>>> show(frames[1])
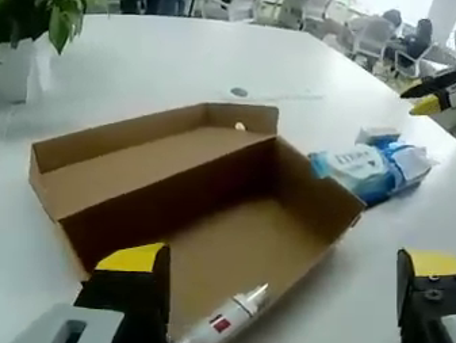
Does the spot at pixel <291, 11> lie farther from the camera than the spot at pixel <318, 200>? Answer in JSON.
{"value": true}

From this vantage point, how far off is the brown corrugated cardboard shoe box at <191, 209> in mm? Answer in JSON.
{"value_mm": 347}

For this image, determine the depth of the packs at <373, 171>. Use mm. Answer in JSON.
{"value_mm": 402}

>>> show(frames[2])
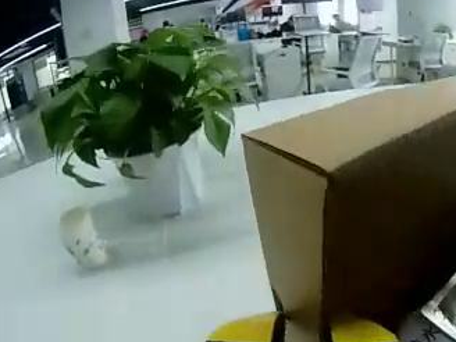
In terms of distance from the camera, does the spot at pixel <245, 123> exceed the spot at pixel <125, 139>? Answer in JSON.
{"value": true}

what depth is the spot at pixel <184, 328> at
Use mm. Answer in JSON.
{"value_mm": 297}

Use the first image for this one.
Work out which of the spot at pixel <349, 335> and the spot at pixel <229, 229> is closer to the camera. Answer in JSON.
{"value": "spot at pixel <349, 335>"}

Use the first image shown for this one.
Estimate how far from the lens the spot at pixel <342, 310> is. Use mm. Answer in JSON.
{"value_mm": 299}

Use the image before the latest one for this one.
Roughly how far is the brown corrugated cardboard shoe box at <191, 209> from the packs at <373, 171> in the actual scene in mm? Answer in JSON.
{"value_mm": 277}

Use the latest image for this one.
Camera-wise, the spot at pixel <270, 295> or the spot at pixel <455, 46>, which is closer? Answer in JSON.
{"value": "spot at pixel <270, 295>"}

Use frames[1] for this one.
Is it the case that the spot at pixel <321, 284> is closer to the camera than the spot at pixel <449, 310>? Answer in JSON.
{"value": false}

